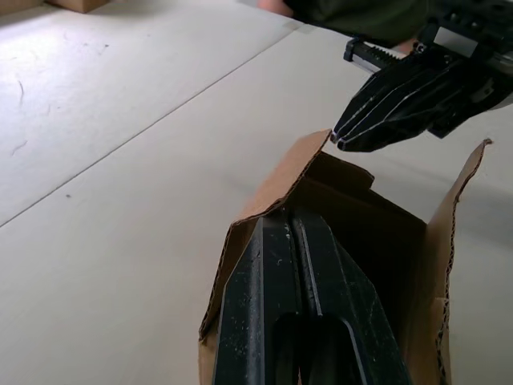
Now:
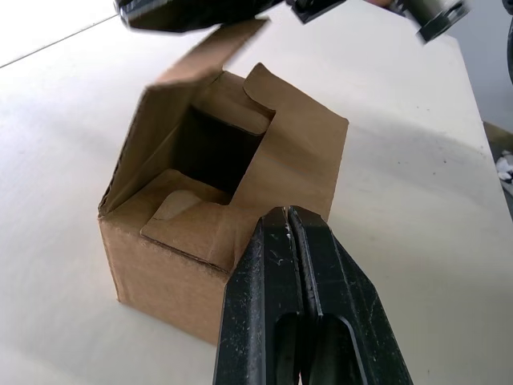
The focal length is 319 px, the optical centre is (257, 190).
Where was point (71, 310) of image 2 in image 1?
out of view
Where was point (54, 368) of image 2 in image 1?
out of view
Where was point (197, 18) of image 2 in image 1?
moved
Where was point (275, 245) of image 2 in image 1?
on the gripper
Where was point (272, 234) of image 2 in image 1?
on the gripper
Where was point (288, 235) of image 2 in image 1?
on the gripper
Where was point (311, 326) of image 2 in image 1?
on the gripper
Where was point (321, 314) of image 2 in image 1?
on the gripper
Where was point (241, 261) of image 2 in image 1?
on the gripper
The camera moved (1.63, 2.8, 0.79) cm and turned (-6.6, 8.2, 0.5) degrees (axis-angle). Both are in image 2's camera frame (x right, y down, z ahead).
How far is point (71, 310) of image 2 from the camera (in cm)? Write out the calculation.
Same point in image 1: out of view, so can't triangulate
Depth ≈ 13.5 cm
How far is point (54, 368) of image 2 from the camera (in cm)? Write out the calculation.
Same point in image 1: out of view, so can't triangulate
Depth ≈ 12.1 cm
